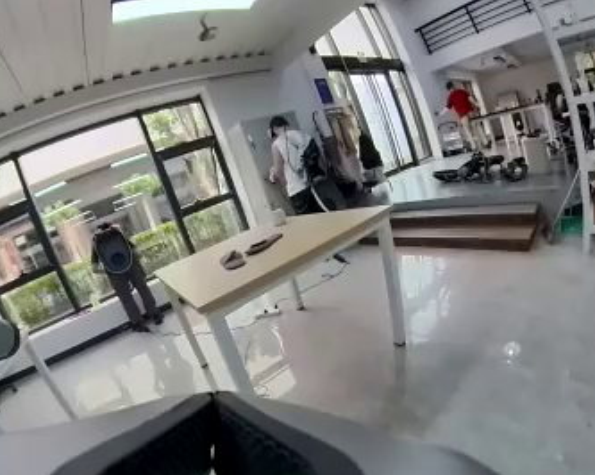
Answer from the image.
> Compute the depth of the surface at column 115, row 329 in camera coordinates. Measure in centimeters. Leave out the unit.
233.5
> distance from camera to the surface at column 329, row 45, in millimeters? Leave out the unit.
4690
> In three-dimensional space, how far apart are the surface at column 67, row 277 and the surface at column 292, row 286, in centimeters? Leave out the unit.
252.0
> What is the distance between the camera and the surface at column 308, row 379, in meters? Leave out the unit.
1.277
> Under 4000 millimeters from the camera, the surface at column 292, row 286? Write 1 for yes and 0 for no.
1
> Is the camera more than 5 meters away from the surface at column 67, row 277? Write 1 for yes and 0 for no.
0
